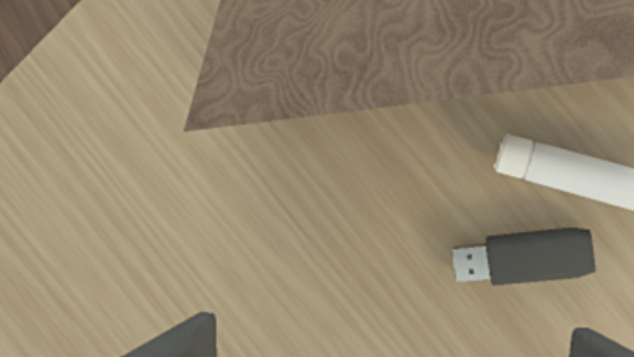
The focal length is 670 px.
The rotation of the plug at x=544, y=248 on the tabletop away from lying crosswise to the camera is 9°.
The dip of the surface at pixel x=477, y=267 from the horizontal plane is 0°.
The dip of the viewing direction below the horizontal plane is 74°.
